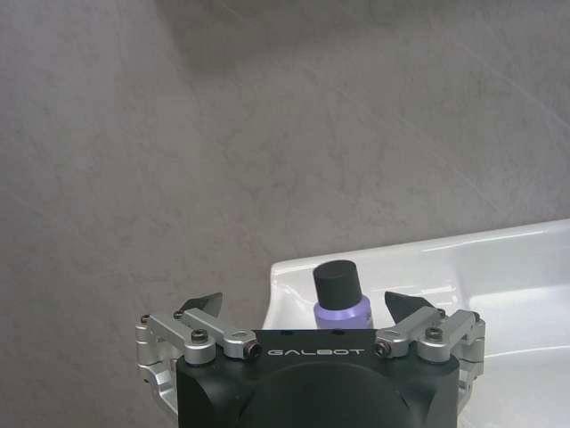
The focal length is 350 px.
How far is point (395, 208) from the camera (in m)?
0.41
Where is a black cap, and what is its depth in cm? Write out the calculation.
Position in the image: (337, 283)
Opposite edges: (332, 261), (342, 309)
Size in the image = √((342 - 332)² + (309 - 261)²) = 49 px
True size ≈ 3.6 cm
Depth = focal length · true size / size in the image = 350 · 3.6 / 49 = 25.7 cm
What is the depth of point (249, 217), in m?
0.44
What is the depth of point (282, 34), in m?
0.38
